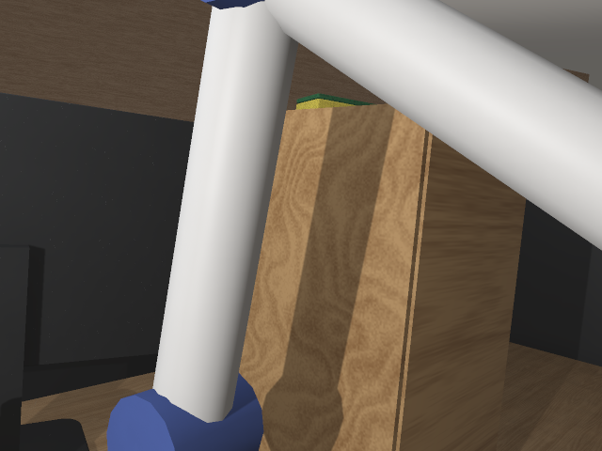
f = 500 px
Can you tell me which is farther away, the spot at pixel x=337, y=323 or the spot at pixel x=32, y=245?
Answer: the spot at pixel x=32, y=245
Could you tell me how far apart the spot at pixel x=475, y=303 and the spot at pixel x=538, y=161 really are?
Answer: 14.2 in
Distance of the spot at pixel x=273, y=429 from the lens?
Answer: 21.8 in
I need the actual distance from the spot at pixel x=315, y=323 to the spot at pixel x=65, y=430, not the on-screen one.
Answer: 17.2 in
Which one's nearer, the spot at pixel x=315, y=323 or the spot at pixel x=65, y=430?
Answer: the spot at pixel x=315, y=323
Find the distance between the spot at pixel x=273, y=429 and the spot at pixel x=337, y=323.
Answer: 6.2 in
